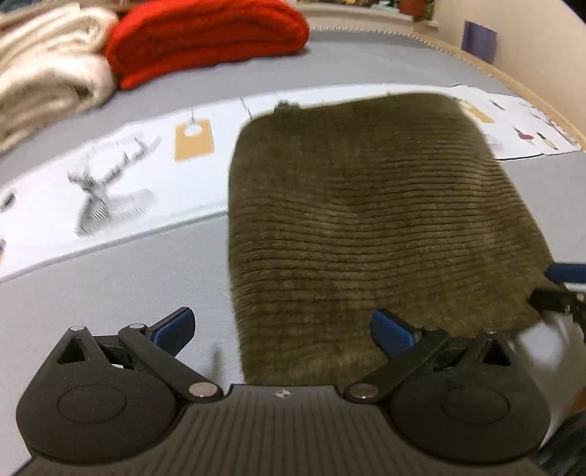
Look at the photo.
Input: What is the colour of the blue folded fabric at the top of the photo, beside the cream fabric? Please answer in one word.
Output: Red.
Input: How far is the spot at pixel (73, 122) from me, looking through this camera (cm)?
Output: ~53.5 centimetres
Input: Find the distance between the spot at pixel (109, 293) and the spot at pixel (124, 98). In cm, please.
Output: ~63.5 centimetres
Input: Estimate the true distance between the spot at pixel (73, 122) and the spot at pixel (311, 126). In cm, please.
Output: ~74.1 centimetres
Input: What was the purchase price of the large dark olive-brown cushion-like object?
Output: The photo cannot show that.
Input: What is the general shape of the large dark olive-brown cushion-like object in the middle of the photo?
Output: It is roughly rectangular with rounded corners.
